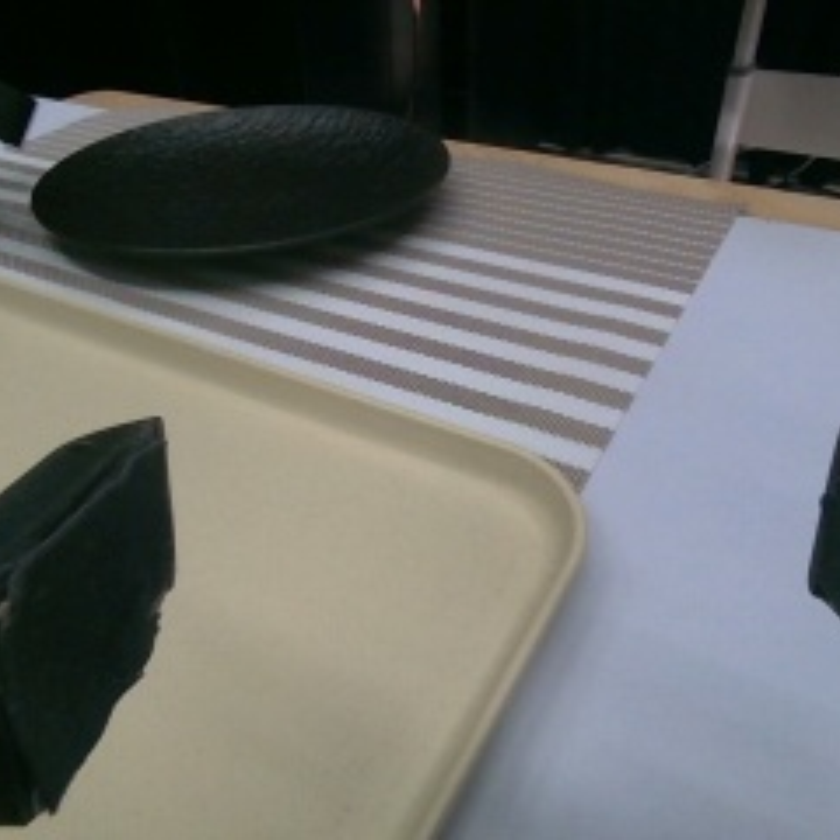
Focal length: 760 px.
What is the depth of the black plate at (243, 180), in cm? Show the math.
Physical size ≈ 20.4 cm
Edge pixels: (32, 201), (446, 160)
Apparent size = √((446 - 32)² + (201 - 160)²) = 416 px
Depth = focal length × physical size / apparent size = 760 × 20.4 / 416 = 37.3 cm
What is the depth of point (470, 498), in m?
0.22
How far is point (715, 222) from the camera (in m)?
0.37
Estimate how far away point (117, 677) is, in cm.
8.2
